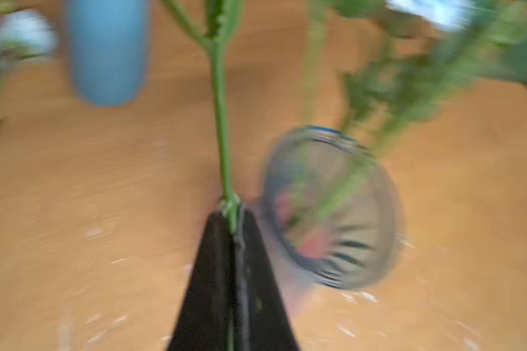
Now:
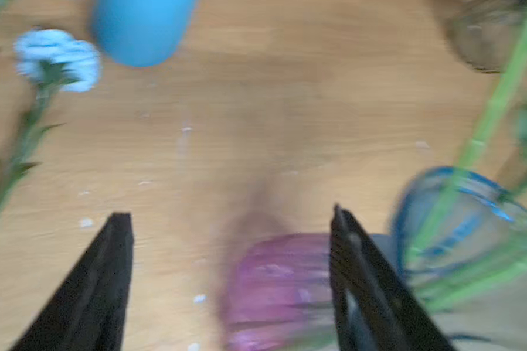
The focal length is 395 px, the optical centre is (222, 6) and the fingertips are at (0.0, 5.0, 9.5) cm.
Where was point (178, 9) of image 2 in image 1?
[132, 55]
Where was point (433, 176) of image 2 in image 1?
[291, 135]
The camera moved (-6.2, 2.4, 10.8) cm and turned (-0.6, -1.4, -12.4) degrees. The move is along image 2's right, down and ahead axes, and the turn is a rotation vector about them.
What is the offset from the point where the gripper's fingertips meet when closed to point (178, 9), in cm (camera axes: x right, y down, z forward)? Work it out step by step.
In image 1: (132, 55)
Lens distortion: small
Without the rotation = (132, 55) rotated by (0.6, 1.4, 12.4) degrees = (134, 31)
Parallax in x = 134 - 178 = -44 px
Pixels from centre = 134 - 222 = -88 px
Depth = (focal length × move right - pixels from centre × move ahead) / parallax = (395 × (-6.2) - (-88) × 10.8) / (-44) = (-2449 - (-950.4)) / (-44) = -1498.6 / (-44) = 34.1 cm
Right of the camera = (x - centre x) × depth / focal length = (178 - 222) × 34.1 / 395 = -3.8 cm
Down from the camera = (y - centre y) × depth / focal length = (9 - 6) × 34.1 / 395 = 0.3 cm
Offset = (right, down, depth) - fingertips = (-3.8, 0.3, 34.1) - (0.0, 5.0, 9.5) = (-3.8, -4.7, 24.6) cm
Is that point where the fingertips would close? no
